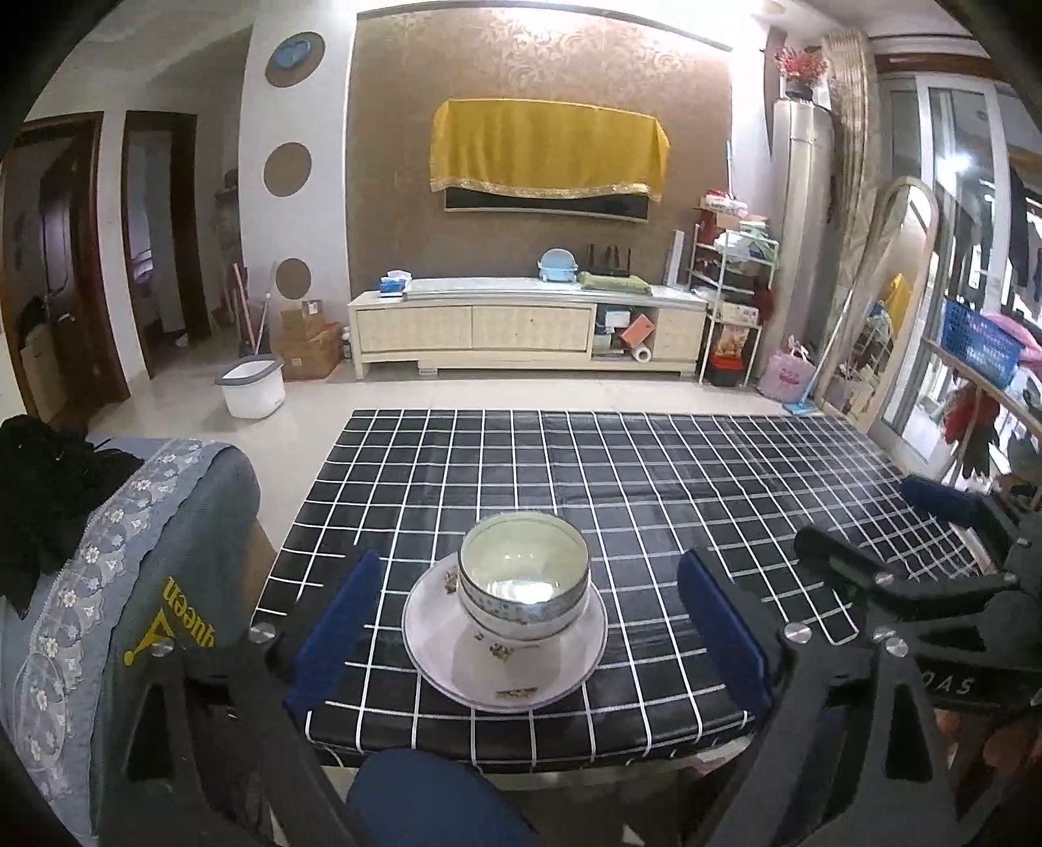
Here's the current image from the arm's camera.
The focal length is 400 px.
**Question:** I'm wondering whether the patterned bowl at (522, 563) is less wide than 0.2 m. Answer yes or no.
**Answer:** yes

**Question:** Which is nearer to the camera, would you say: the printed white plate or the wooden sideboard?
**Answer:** the printed white plate

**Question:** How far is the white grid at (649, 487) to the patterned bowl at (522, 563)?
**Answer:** 0.316 m

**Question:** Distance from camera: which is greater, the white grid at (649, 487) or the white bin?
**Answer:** the white bin

